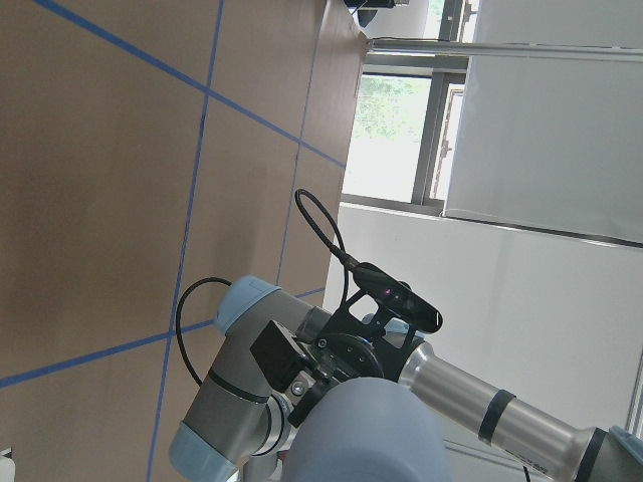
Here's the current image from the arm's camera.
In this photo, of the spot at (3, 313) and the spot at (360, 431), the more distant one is the spot at (3, 313).
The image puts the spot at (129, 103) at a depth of 0.59 meters.
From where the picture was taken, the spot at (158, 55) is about 0.62 meters away.
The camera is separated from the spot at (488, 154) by 2.25 meters.
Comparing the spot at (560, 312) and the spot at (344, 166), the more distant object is the spot at (560, 312).
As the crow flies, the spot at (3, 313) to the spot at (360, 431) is 0.42 meters.
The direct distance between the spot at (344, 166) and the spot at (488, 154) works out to 1.10 meters.
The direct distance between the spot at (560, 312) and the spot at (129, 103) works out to 2.06 meters.
